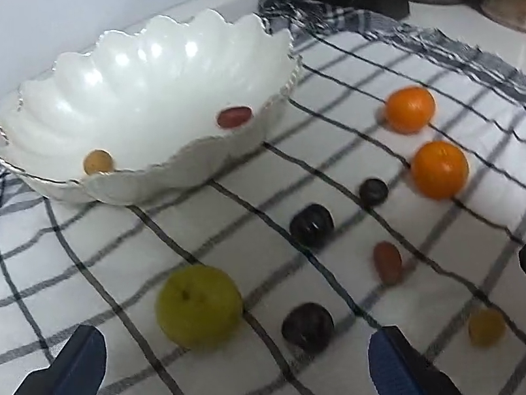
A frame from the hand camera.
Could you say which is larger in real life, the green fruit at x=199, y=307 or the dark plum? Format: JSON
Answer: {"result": "green fruit"}
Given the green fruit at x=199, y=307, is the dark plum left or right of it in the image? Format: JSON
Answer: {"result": "right"}
